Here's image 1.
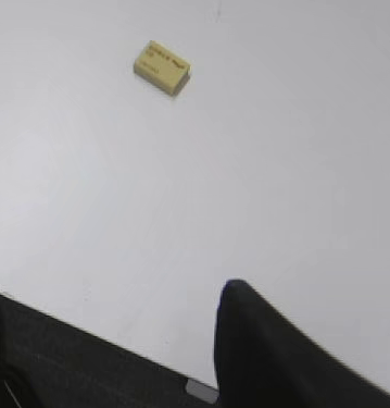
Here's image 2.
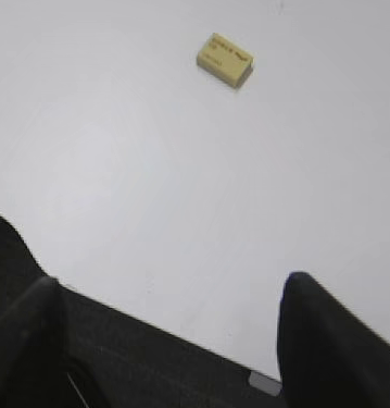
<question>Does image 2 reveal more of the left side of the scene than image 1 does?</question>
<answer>Yes</answer>
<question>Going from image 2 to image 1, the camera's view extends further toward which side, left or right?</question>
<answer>Right</answer>
